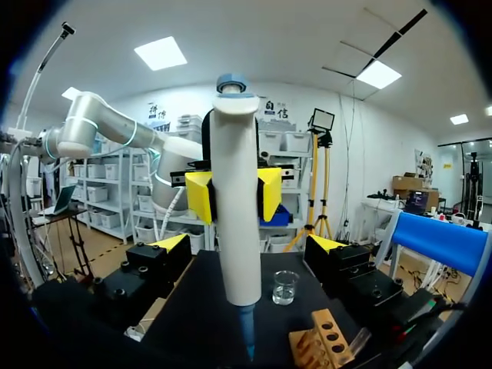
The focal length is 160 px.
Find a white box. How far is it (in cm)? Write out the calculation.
Position in the image: (294, 141)
Opposite edges: (294, 151), (296, 132)
Size in the image = √((296 - 294)² + (151 - 132)²) = 19 px
Physical size ≈ 21.6 cm
Distance from the camera = focal length · physical size / size in the image = 160 · 21.6 / 19 = 181.9 cm
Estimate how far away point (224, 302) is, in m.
0.335
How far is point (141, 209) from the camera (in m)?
1.895
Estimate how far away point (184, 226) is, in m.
2.092
